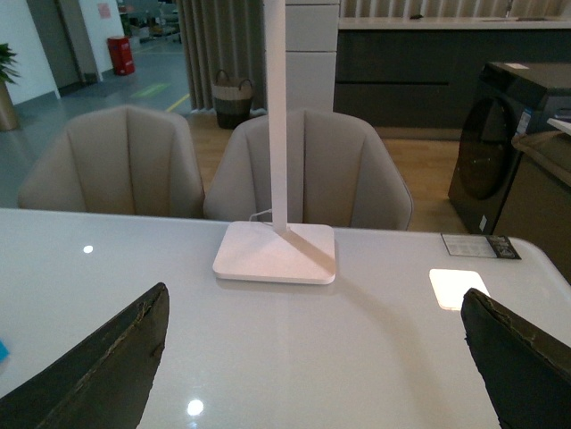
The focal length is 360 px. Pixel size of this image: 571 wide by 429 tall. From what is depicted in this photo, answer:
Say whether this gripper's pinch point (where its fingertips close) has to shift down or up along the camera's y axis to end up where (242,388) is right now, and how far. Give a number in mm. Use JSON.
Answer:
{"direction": "down", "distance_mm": 203}

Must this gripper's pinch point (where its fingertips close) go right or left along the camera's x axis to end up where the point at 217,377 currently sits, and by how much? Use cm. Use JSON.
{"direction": "left", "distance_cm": 10.1}

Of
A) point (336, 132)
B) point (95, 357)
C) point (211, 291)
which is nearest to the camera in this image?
point (95, 357)

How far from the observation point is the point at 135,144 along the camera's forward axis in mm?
948

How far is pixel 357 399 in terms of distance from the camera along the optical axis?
1.508 ft

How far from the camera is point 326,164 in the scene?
0.92m

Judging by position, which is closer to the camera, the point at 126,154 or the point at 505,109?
the point at 126,154

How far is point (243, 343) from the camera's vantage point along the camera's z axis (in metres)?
0.53

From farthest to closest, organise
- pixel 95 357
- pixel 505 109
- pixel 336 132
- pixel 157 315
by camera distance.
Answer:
pixel 505 109 → pixel 336 132 → pixel 157 315 → pixel 95 357

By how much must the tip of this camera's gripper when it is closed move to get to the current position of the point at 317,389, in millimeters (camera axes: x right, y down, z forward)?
(34, 204, 371)

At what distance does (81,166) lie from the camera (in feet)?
3.11

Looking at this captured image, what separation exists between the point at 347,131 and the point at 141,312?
86.4 cm

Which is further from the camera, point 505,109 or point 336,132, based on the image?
point 505,109

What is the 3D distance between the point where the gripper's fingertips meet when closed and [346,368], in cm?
44.6

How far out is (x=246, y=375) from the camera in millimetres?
487

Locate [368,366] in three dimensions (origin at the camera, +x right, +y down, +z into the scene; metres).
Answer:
(0.117, 0.208, 0.499)

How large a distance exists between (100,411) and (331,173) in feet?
2.88

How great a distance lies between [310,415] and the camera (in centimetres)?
44.3

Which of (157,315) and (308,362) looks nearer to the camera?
(157,315)

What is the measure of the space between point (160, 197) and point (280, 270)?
49.0 cm

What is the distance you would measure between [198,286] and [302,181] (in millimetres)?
443

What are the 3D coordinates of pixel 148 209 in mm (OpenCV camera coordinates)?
(-381, -26, 986)

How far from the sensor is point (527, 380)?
76 millimetres

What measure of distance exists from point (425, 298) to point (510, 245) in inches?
9.98

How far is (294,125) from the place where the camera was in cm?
90.5

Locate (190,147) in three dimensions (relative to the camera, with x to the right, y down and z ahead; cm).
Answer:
(-25.0, -18.6, 93.3)

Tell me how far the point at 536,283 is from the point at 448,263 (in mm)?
150
